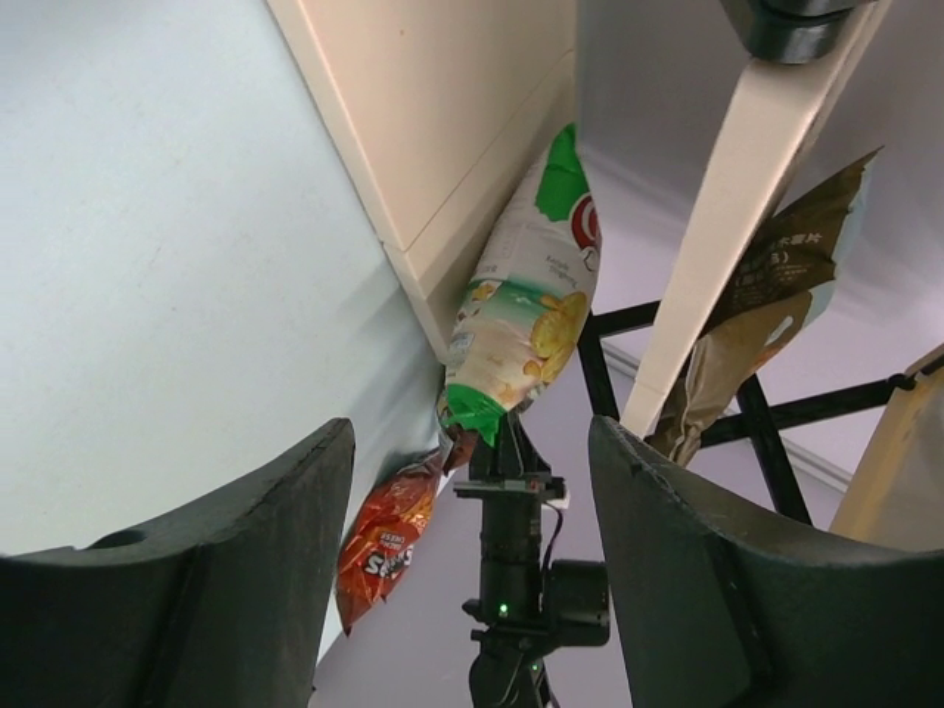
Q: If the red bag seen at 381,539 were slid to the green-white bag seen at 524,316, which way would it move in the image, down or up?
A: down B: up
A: B
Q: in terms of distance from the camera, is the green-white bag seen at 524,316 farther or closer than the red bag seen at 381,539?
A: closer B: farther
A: A
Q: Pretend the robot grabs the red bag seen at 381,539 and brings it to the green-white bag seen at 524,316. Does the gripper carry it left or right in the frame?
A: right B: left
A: A
